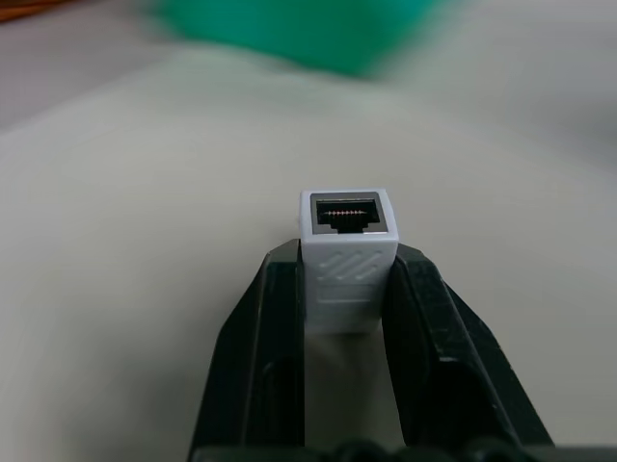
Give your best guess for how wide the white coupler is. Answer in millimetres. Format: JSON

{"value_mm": 19}

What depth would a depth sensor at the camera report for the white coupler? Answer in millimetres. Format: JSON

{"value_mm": 78}

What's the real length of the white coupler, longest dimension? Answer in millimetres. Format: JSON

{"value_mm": 35}

